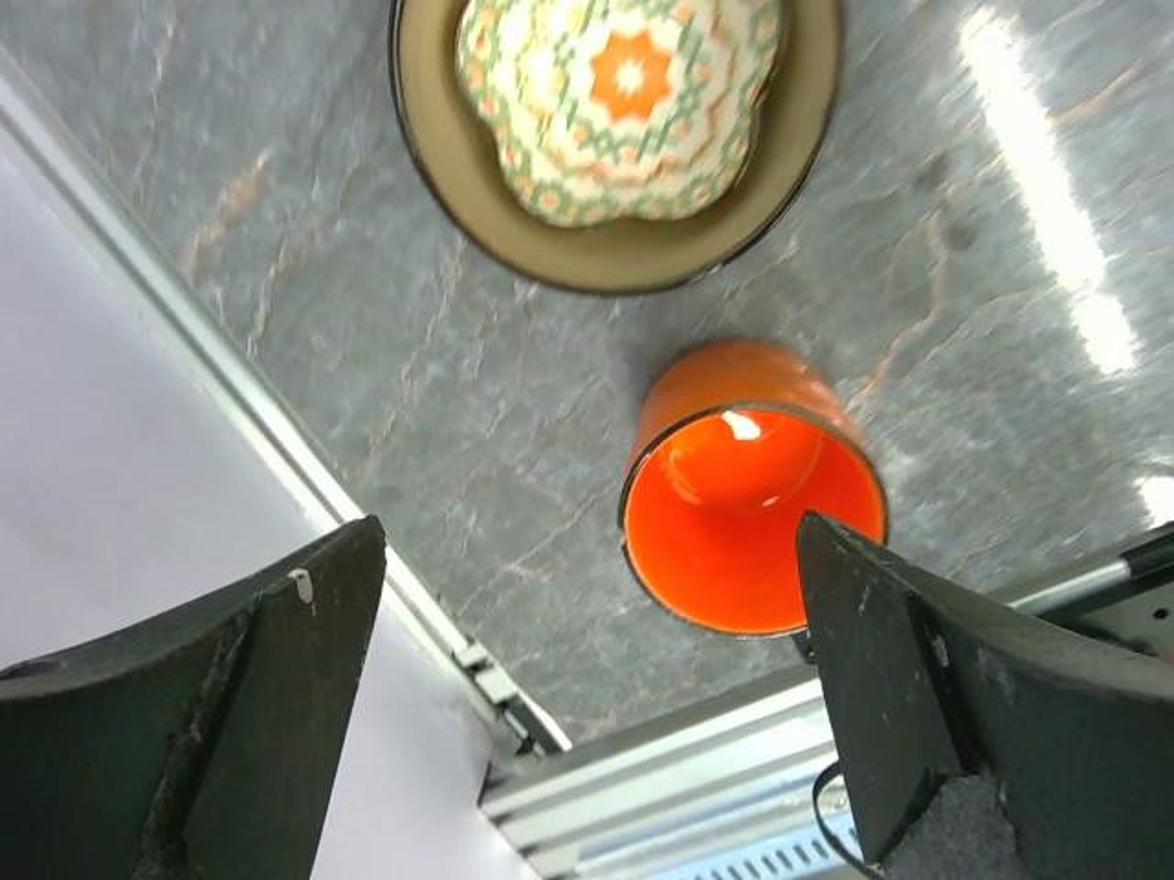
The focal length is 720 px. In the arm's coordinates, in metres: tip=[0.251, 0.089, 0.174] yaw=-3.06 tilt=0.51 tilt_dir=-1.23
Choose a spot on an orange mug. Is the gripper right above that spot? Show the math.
Orange mug: at (747, 444)
Spot straight below the gripper: (650, 337)
Error right in the picture ≈ 0.044 m
Error up in the picture ≈ -0.045 m
Picture right, in the arm's axes = (cos(yaw), sin(yaw)) = (cos(-3.06), sin(-3.06)) = (-0.997, -0.082)
Picture up, in the arm's axes = (-sin(yaw), cos(yaw)) = (0.082, -0.997)
Move = error right × picture right + error up × picture up = 0.044 × (-0.997, -0.082) + (-0.045) × (0.082, -0.997) = (-0.048, 0.041) m
Goal = tip + move = (0.251, 0.089) + (-0.048, 0.041) = (0.203, 0.130) m
Distance to move = √((-0.048)² + 0.041²) = 0.063 m
Lined up (within 0.02 m)? 0.063 ≥ 0.02, so no
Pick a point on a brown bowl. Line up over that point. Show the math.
Brown bowl: at (626, 255)
Spot straight below the gripper: (650, 337)
Error right in the picture ≈ -0.004 m
Error up in the picture ≈ 0.041 m
Picture right, in the arm's axes = (cos(yaw), sin(yaw)) = (cos(-3.06), sin(-3.06)) = (-0.997, -0.082)
Picture up, in the arm's axes = (-sin(yaw), cos(yaw)) = (0.082, -0.997)
Move = error right × picture right + error up × picture up = -0.004 × (-0.997, -0.082) + 0.041 × (0.082, -0.997) = (0.007, -0.041) m
Goal = tip + move = (0.251, 0.089) + (0.007, -0.041) = (0.258, 0.048) m
Distance to move = √(0.007² + (-0.041)²) = 0.042 m
Lined up before moving (within 0.02 m)? 0.042 ≥ 0.02, so no
